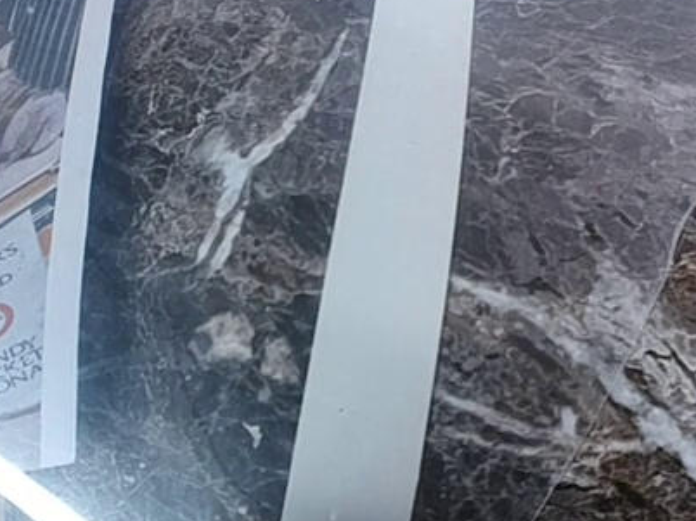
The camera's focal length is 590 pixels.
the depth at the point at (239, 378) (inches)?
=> Maybe 4.9 inches.
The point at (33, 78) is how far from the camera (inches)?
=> About 7.4 inches.
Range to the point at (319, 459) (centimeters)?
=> 11.2 centimeters.
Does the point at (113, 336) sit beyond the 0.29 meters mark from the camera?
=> no
